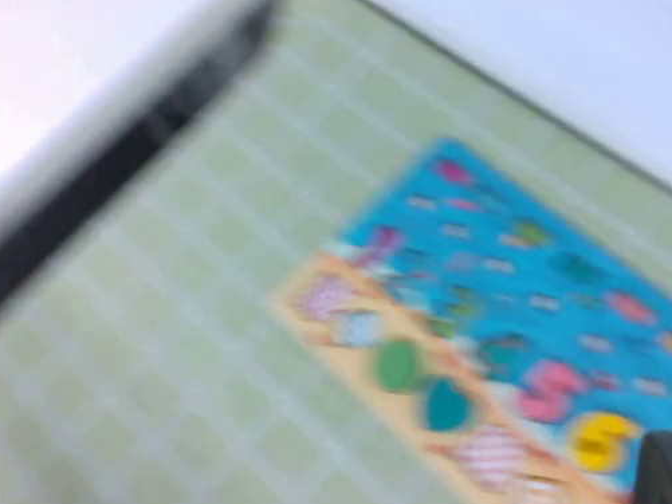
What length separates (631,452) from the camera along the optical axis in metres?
0.473

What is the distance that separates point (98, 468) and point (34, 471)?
4.7 centimetres

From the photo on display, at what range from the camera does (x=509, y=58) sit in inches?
22.80

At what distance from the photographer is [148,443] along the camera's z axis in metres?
0.548

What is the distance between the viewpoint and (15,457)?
56.5cm

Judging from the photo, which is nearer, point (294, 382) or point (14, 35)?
point (294, 382)

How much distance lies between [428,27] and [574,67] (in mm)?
140

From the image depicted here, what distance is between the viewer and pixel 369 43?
0.648 metres

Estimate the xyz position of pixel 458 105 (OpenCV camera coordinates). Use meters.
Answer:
(0.092, -0.110, 0.608)

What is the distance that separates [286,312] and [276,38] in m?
0.243

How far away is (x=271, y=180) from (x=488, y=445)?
255 millimetres

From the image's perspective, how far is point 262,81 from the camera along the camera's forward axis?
654 millimetres

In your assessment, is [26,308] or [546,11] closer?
[546,11]

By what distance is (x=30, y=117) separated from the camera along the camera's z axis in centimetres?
65.4

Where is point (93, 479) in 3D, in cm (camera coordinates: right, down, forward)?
(-16.1, 15.2, 54.6)

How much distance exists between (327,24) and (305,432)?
0.332 m

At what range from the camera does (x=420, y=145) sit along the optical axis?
0.599 m

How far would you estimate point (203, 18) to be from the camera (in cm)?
68.6

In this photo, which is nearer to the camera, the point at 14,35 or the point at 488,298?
the point at 488,298

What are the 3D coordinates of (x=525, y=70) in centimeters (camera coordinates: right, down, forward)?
(13.4, -12.9, 57.6)

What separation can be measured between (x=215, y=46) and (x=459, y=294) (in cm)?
32.7
